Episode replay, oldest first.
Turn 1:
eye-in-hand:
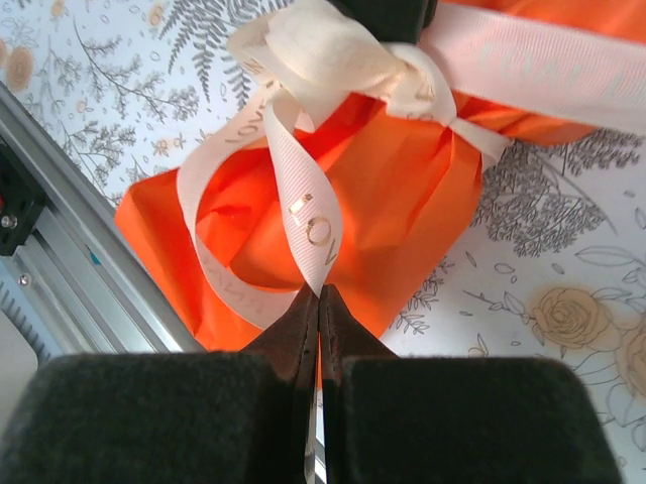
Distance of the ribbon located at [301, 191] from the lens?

About 11.2 centimetres.

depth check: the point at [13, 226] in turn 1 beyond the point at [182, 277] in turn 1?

Yes.

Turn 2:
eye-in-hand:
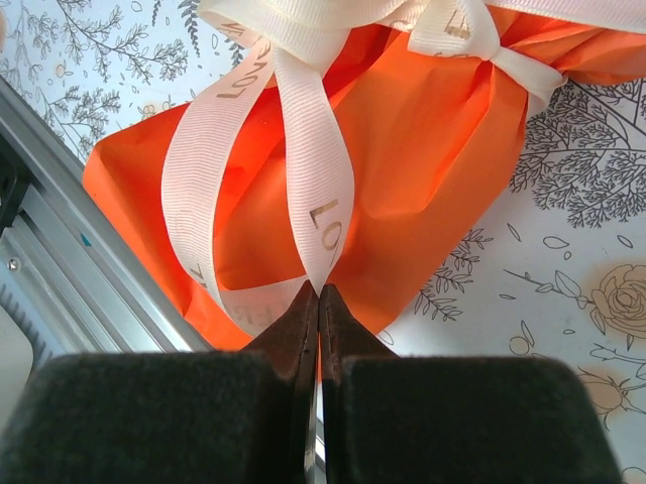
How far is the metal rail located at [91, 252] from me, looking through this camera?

About 27.6 centimetres.

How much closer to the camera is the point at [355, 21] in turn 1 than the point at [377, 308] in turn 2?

3.7 centimetres.

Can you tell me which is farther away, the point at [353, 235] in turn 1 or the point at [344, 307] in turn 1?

The point at [353, 235] in turn 1.

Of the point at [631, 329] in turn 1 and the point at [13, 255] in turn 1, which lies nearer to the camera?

The point at [631, 329] in turn 1.

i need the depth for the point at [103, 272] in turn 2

About 27.2 centimetres.

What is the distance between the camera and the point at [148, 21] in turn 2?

About 24.1 centimetres.

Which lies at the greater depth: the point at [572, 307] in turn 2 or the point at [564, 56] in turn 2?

The point at [572, 307] in turn 2.

